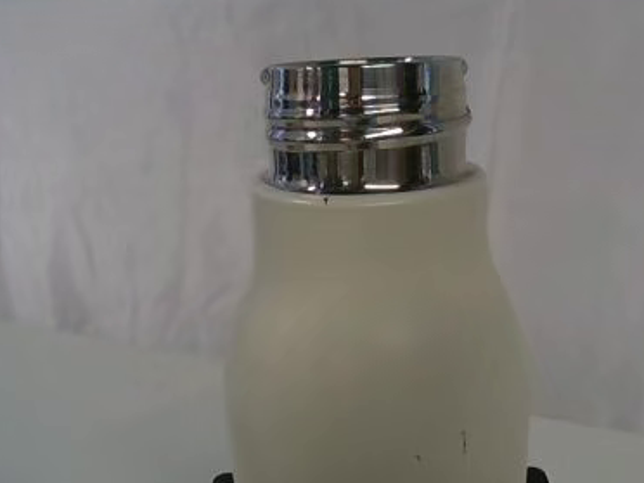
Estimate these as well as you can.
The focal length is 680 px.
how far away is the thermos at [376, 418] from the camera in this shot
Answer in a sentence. As far as I can tell, the thermos at [376, 418] is 12.1 centimeters from the camera.
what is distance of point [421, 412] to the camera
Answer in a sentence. The range from the camera to point [421, 412] is 12.1 centimeters.
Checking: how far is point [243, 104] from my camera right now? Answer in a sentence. The z-distance from the camera to point [243, 104] is 57.6 centimeters.
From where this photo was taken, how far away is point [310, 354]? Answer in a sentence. The estimated depth of point [310, 354] from the camera is 12.2 centimeters.
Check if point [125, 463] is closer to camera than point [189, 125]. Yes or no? Yes.
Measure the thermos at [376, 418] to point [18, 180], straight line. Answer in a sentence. The Euclidean distance from the thermos at [376, 418] to point [18, 180] measures 68.0 centimeters.
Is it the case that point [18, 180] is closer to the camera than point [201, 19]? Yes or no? No.
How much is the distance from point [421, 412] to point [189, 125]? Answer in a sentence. A string stretched from point [421, 412] to point [189, 125] would measure 51.9 centimeters.
